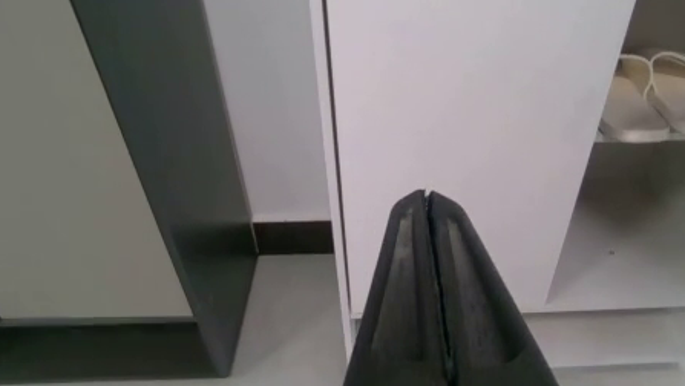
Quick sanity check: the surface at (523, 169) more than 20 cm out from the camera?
Yes
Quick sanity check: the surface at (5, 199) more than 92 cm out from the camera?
No
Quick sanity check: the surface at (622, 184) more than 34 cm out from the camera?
Yes
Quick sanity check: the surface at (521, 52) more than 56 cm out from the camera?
No
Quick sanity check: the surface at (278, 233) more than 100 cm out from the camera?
No
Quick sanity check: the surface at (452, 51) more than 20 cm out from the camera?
Yes
